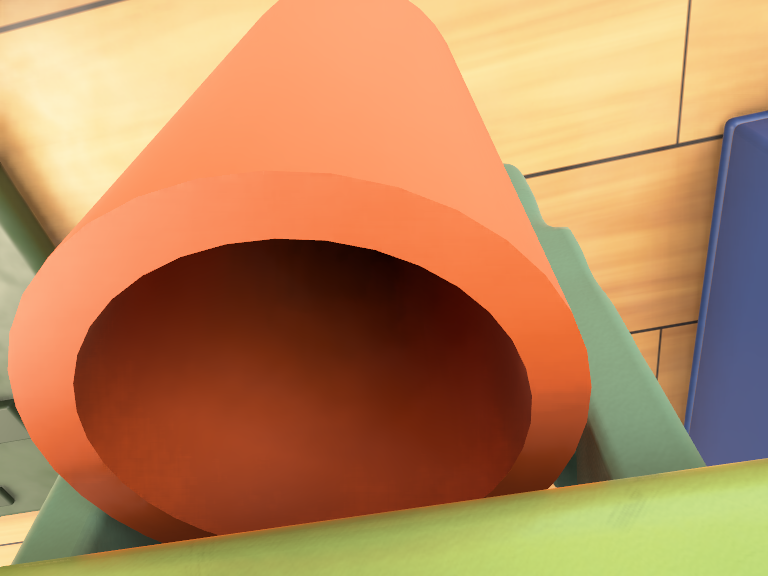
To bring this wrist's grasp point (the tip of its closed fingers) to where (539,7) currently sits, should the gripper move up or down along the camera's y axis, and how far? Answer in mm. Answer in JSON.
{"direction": "up", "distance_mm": 102}

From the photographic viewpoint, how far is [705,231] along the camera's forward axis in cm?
30.5

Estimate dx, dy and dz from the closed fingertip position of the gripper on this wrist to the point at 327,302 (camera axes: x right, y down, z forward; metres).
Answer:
(-0.007, 0.022, -0.027)

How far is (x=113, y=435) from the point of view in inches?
2.58

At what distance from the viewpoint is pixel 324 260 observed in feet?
0.429

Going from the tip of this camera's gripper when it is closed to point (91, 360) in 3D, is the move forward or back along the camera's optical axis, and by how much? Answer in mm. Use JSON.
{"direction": "back", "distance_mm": 85}

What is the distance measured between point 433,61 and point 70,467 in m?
0.077

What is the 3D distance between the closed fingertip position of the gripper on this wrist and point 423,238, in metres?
0.100

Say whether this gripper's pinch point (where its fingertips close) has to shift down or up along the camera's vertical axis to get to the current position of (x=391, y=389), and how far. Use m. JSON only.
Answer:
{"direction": "down", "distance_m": 0.036}

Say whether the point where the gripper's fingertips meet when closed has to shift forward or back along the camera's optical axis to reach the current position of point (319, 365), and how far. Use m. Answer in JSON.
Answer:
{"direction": "back", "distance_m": 0.042}

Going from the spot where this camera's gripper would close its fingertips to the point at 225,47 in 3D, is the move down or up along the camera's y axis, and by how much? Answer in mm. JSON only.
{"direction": "up", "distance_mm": 88}

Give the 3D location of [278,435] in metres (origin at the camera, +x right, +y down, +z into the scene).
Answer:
(-0.017, 0.023, 0.088)

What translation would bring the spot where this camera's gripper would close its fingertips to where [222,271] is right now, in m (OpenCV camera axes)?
(-0.025, 0.016, -0.041)

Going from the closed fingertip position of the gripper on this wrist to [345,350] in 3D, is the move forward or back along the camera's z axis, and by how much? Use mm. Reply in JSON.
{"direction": "back", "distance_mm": 39}

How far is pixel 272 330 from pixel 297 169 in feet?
0.218

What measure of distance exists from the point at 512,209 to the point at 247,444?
5.4cm

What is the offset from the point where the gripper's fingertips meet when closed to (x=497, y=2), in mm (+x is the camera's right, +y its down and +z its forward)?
(53, -103, 93)

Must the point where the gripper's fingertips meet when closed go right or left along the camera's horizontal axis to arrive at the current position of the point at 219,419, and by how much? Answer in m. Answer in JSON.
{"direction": "left", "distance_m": 0.020}

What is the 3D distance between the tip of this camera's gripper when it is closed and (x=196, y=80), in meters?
0.156

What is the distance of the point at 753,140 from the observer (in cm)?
24.8
